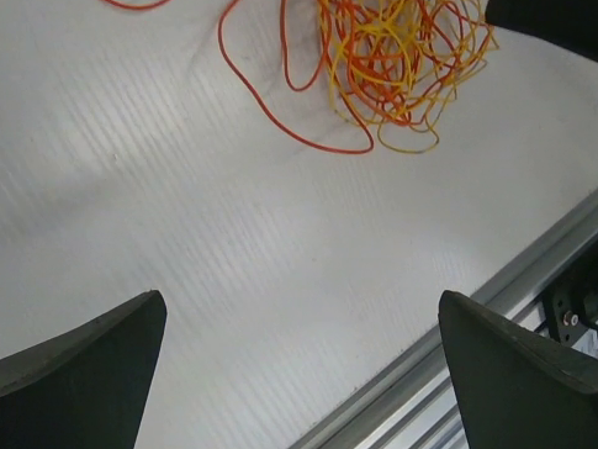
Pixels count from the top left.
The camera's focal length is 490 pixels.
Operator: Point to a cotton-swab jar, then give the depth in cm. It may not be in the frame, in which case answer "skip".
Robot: skip
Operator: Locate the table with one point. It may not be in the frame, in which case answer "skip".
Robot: (94, 164)
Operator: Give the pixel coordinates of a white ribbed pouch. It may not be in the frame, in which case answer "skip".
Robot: skip
